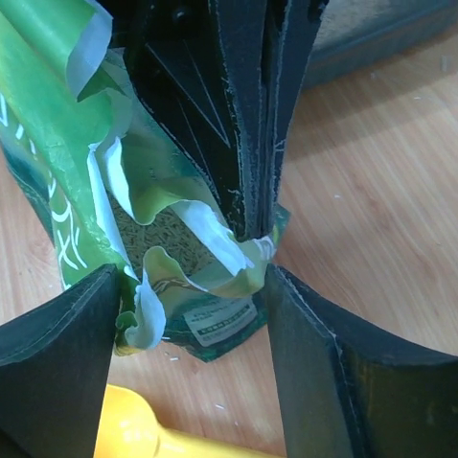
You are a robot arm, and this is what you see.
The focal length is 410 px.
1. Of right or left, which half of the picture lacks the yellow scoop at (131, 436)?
right
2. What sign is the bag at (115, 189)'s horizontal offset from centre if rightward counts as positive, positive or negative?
negative
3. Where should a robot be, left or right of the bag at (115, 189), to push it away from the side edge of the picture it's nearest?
left
